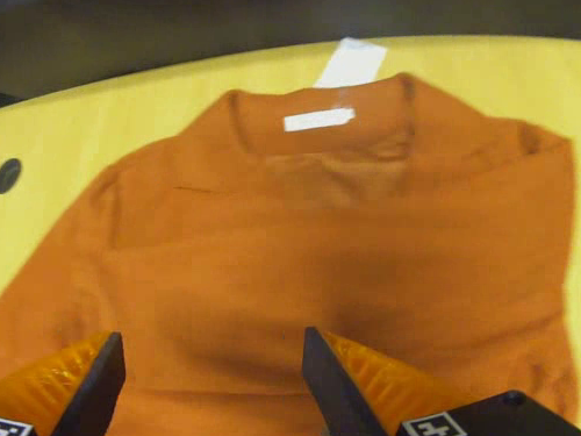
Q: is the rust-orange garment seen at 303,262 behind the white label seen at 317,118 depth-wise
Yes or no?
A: no
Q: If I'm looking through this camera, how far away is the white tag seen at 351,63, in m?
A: The white tag seen at 351,63 lies at roughly 0.35 meters from the camera.
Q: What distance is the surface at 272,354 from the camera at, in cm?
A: Relative to the camera, the surface at 272,354 sits at a depth of 23 centimeters.
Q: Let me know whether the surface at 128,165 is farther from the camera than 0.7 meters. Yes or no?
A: no
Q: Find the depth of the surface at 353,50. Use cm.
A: From the lens, the surface at 353,50 is about 36 centimeters away.
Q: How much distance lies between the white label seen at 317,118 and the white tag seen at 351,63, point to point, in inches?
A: A string stretched from the white label seen at 317,118 to the white tag seen at 351,63 would measure 4 inches.
